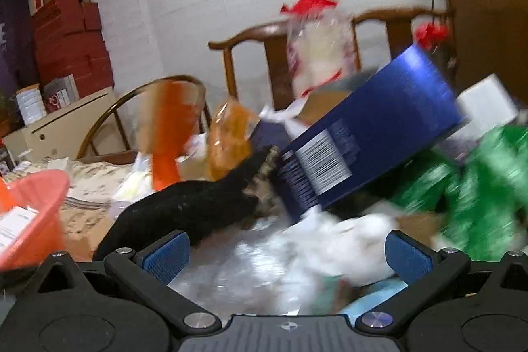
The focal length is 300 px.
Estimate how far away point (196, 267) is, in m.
0.195
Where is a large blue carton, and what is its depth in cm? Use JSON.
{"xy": [404, 108], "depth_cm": 18.3}
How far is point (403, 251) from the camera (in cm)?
10.9
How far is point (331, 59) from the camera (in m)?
0.420
